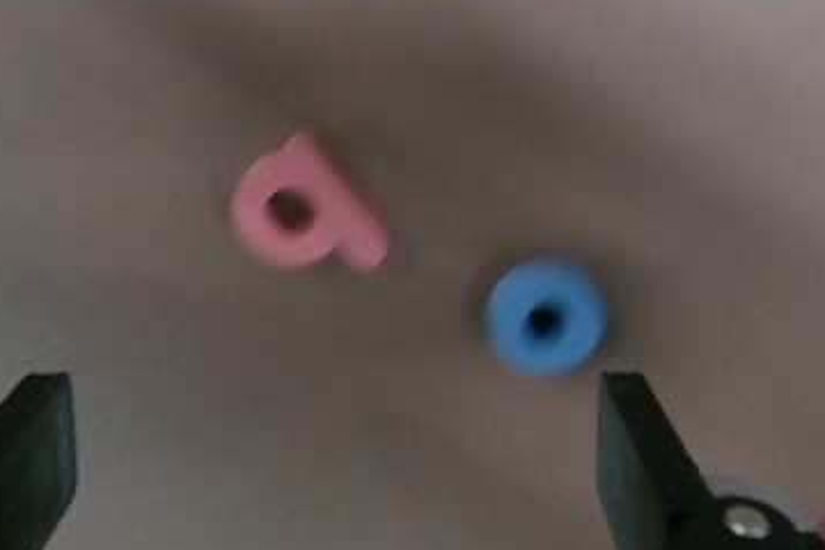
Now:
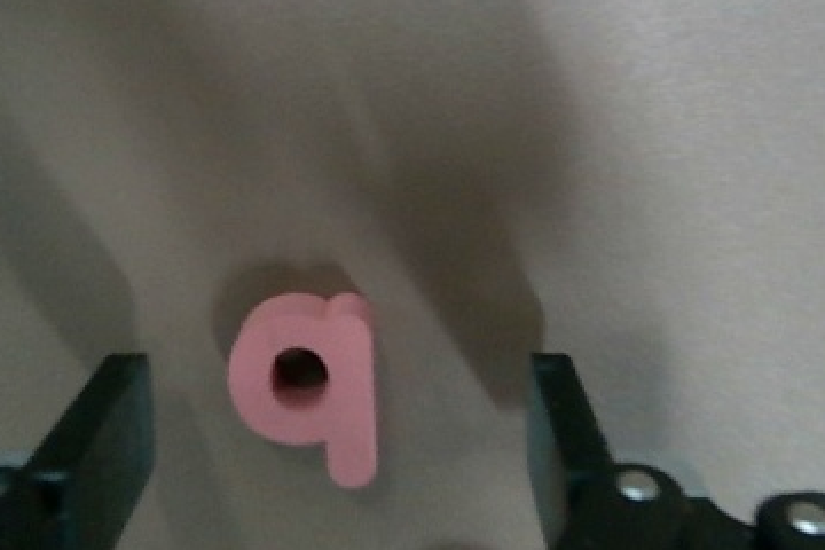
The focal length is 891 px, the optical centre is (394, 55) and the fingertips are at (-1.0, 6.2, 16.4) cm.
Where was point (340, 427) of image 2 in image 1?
[345, 229]
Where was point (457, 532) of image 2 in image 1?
[484, 253]
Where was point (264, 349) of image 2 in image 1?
[251, 206]
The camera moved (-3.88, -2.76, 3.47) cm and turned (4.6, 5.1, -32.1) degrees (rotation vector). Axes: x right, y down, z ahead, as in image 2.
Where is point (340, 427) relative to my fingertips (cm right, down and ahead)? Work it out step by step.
Match in image 1: (345, 229)
Lens distortion: small
With the camera's turn undone = (345, 229) rotated by (-4.6, -5.1, 32.1) degrees = (159, 227)
Parallax in y = 227 - 427 = -200 px
Pixels from centre = 227 - 55 = 172 px
Depth = (focal length × move down - pixels from centre × move ahead) / parallax = (891 × (-2.76) - 172 × 3.47) / (-200) = (-2459.16 - 596.84) / (-200) = -3056 / (-200) = 15.3 cm
Right of the camera = (x - centre x) × depth / focal length = (340 - 394) × 15.3 / 891 = -0.9 cm
Down from the camera = (y - centre y) × depth / focal length = (427 - 55) × 15.3 / 891 = 6.4 cm
From the fingertips = (right, down, depth) - fingertips = (-0.9, 6.4, 15.3) - (-1.0, 6.2, 16.4) = (0.1, 0.2, -1.1) cm
Is that point where the fingertips would close? yes
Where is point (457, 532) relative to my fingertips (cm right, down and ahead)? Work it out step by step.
Match in image 1: (484, 253)
Lens distortion: small
With the camera's turn undone = (484, 253) rotated by (-4.6, -5.1, 32.1) degrees = (268, 322)
Parallax in y = 322 - 532 = -210 px
Pixels from centre = 322 - 55 = 267 px
Depth = (focal length × move down - pixels from centre × move ahead) / parallax = (891 × (-2.76) - 267 × 3.47) / (-210) = (-2459.16 - 926.49) / (-210) = -3385.65 / (-210) = 16.1 cm
Right of the camera = (x - centre x) × depth / focal length = (457 - 394) × 16.1 / 891 = 1.1 cm
Down from the camera = (y - centre y) × depth / focal length = (532 - 55) × 16.1 / 891 = 8.6 cm
From the fingertips = (right, down, depth) - fingertips = (1.1, 8.6, 16.1) - (-1.0, 6.2, 16.4) = (2.1, 2.4, -0.3) cm
Is that point where the fingertips would close? no
